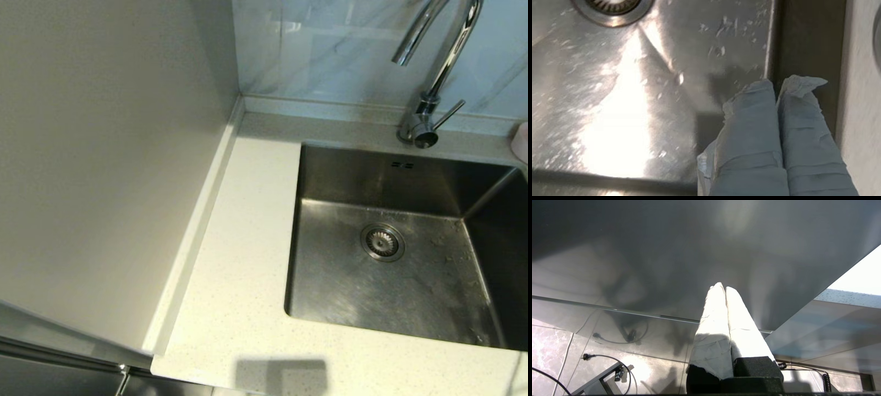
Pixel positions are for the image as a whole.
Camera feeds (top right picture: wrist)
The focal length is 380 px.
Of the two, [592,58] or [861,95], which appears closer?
[861,95]

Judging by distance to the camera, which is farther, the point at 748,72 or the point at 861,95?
the point at 748,72

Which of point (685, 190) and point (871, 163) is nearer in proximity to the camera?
point (871, 163)

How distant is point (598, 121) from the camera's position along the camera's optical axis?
52.8cm

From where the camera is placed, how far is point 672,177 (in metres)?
0.52

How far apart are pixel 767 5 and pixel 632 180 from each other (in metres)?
0.32

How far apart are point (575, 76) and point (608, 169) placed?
13.5cm

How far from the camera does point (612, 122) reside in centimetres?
52.9

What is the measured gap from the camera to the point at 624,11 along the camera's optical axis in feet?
1.82

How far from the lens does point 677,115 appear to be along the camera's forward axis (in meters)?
0.54

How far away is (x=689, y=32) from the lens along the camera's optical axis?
55.9 cm

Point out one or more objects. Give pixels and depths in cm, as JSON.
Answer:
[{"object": "sink floor", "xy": [553, 82], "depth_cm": 53.2}]

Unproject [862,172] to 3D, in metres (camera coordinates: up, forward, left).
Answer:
(-0.067, 0.330, -0.141)

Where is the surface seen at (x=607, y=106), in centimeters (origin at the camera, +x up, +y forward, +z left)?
(-1.2, 53.2, 13.5)

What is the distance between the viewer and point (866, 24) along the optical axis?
349 mm

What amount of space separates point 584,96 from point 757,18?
0.885 feet

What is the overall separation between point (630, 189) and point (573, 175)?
0.248 feet

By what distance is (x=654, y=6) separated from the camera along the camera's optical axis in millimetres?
560
